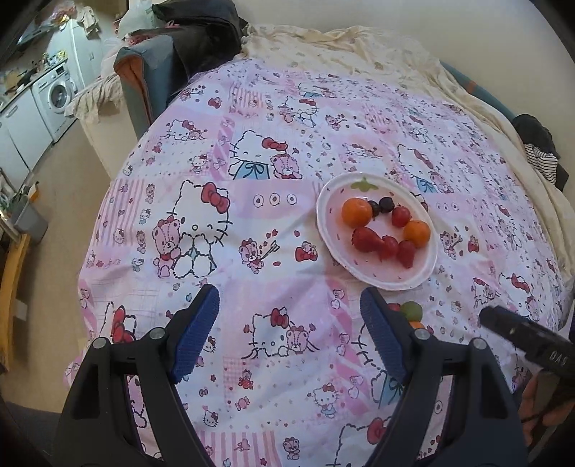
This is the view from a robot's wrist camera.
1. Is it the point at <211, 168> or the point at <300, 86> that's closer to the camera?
The point at <211, 168>.
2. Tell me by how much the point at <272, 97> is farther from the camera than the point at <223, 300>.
Approx. 0.248 meters.
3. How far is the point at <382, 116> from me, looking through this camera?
Approx. 0.479 meters.
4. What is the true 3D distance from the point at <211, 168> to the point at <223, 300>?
Approx. 0.186 meters.
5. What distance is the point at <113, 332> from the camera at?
Approx. 0.154 meters.
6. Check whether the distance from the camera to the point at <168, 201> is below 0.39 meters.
Yes.
